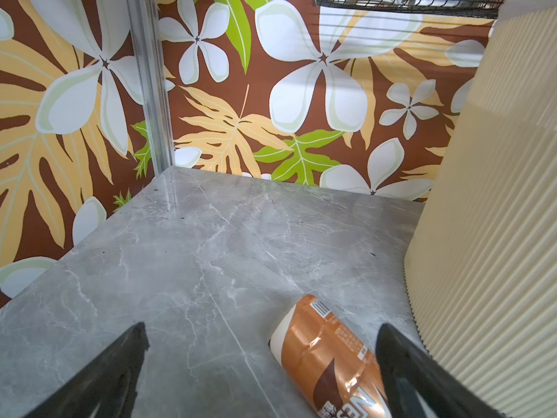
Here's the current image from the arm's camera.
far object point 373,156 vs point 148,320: Point 373,156
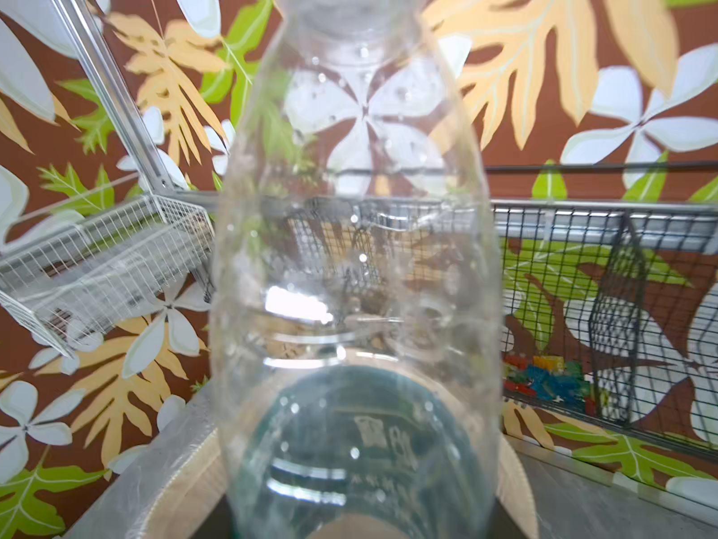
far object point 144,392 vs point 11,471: Point 144,392
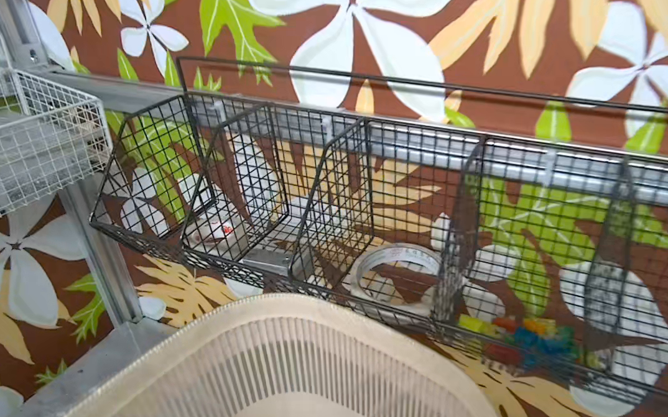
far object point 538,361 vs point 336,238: Point 336,238
